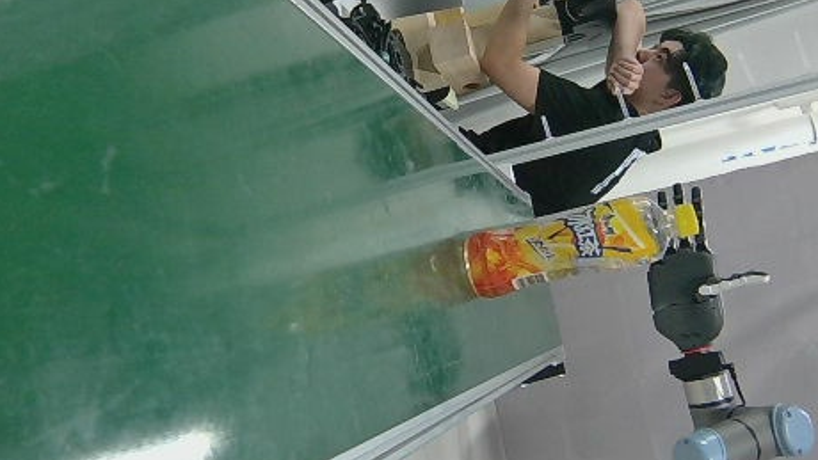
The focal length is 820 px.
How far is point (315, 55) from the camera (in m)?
0.488
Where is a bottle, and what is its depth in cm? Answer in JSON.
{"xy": [568, 254], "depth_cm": 83.1}
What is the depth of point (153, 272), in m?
0.269
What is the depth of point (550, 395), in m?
1.708
